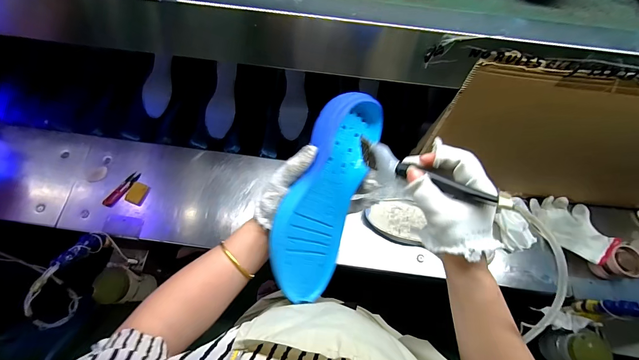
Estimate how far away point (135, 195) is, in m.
0.705
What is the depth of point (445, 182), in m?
0.307
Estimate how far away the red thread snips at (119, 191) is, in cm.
71.3
